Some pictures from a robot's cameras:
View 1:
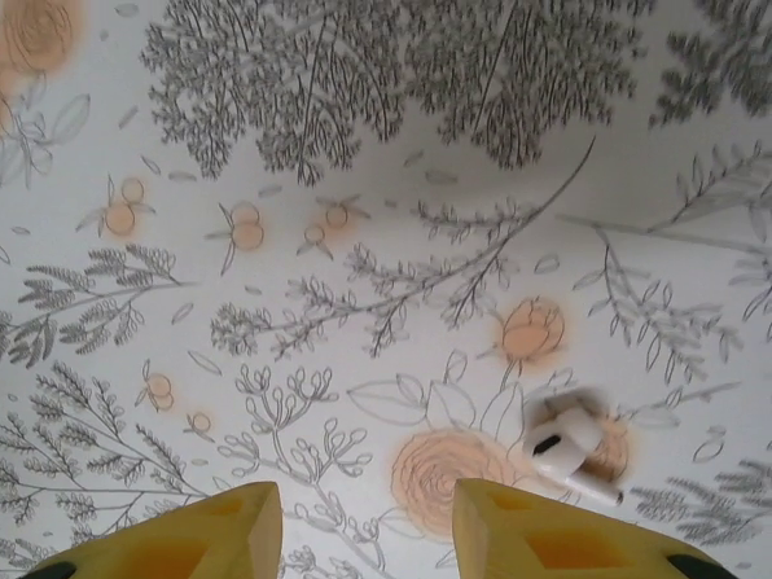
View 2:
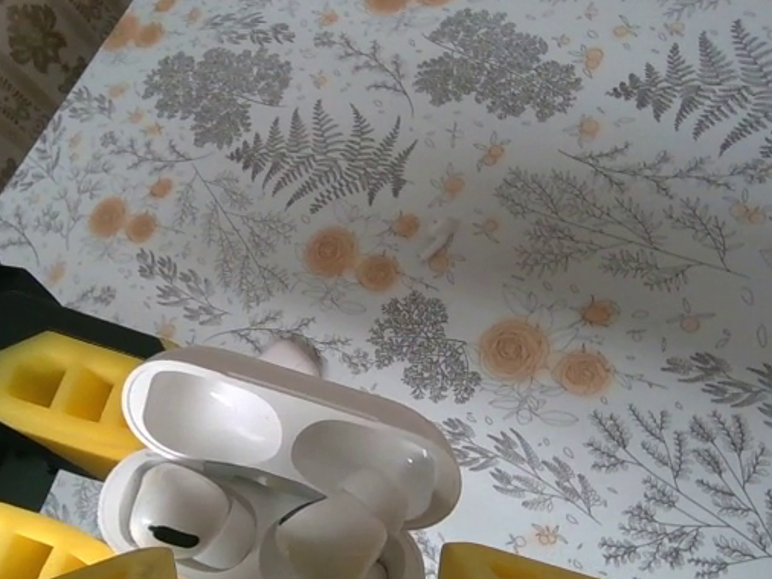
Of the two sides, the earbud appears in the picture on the left.
